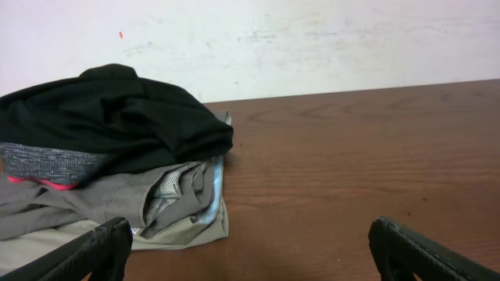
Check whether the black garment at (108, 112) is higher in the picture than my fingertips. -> Yes
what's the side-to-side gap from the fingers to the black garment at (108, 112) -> Left: 14.6 cm
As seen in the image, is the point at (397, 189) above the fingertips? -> Yes
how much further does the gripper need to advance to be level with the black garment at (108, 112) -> Around 17.3 cm
